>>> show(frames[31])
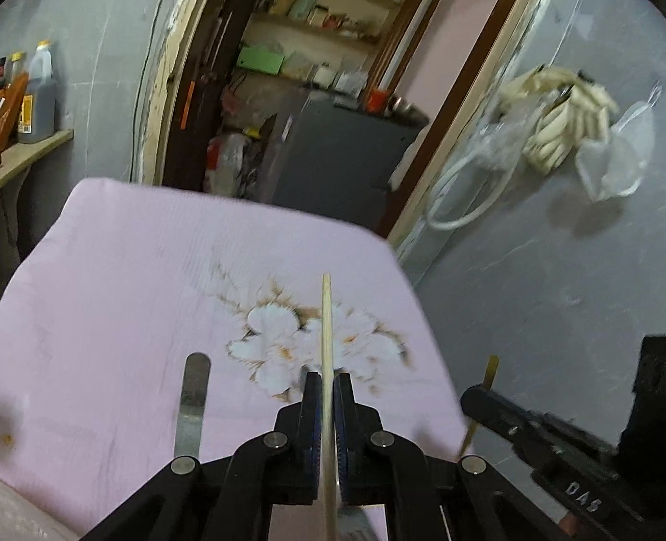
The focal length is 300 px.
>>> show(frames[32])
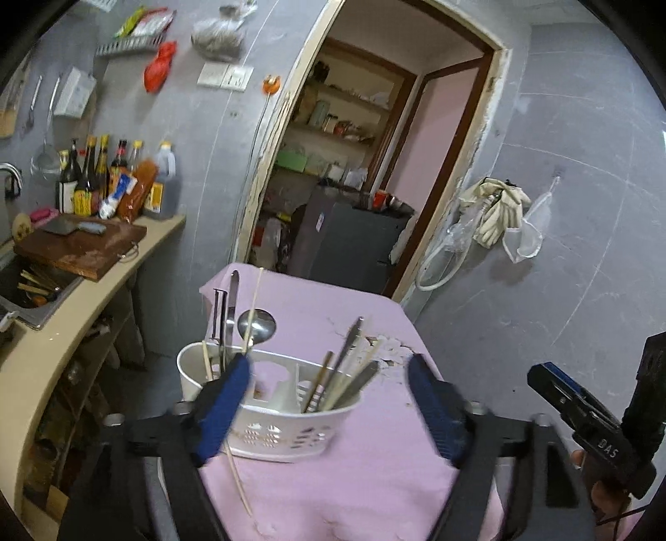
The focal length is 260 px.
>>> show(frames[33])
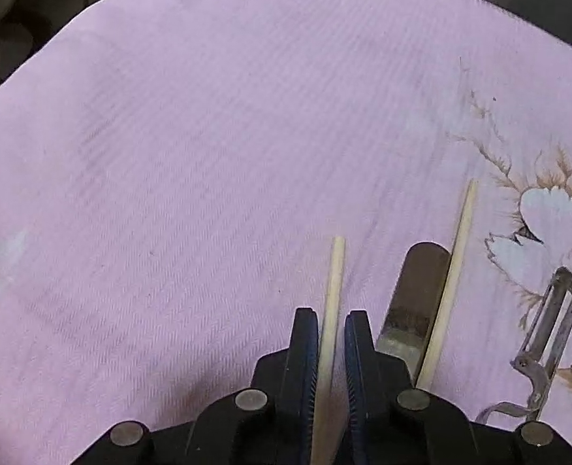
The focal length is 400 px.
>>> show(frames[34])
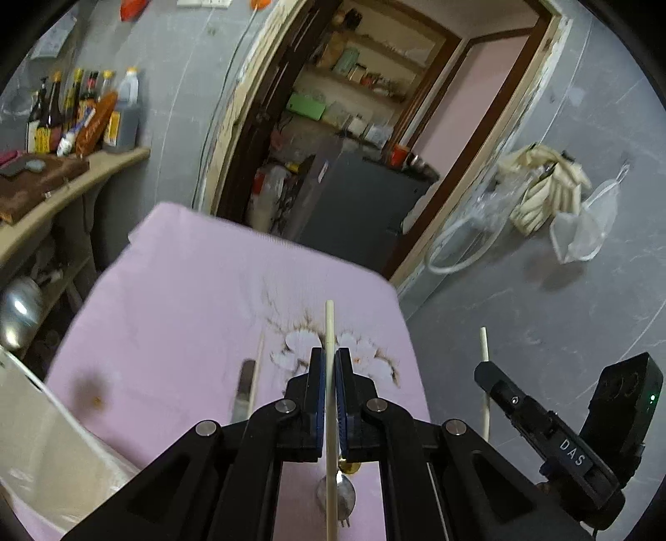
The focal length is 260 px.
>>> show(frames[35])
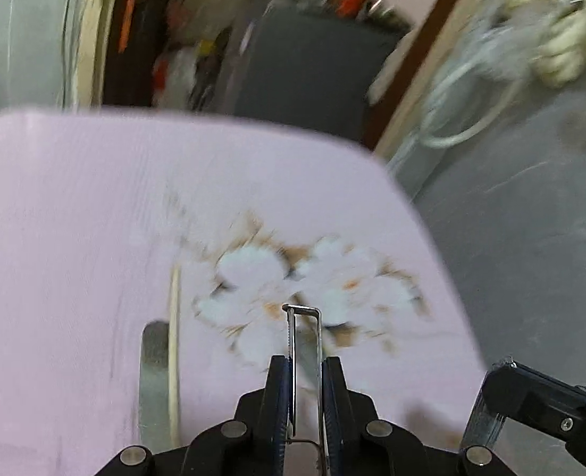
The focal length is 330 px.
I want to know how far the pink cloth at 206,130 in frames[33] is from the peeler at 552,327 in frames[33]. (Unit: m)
approx. 0.164 metres
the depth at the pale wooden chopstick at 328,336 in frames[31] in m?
approx. 0.152 metres
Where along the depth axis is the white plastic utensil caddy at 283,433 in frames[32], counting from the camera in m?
approx. 0.227 metres
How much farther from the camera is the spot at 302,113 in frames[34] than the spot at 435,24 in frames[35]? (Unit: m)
0.842 metres
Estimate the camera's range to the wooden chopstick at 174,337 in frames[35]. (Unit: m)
approx. 0.175 metres
